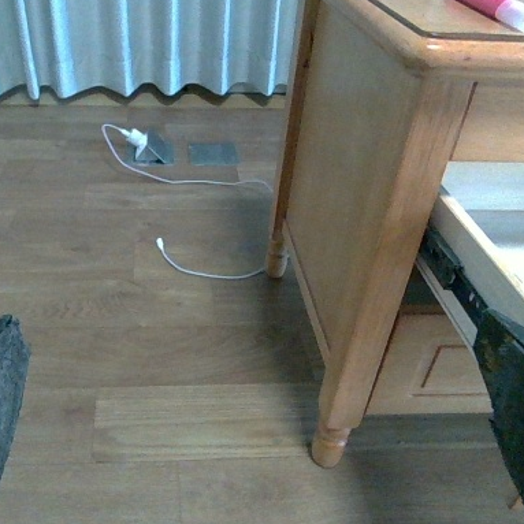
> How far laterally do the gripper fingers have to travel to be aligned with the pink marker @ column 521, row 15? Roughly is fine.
8 in right.
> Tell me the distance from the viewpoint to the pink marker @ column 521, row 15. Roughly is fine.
14 in.
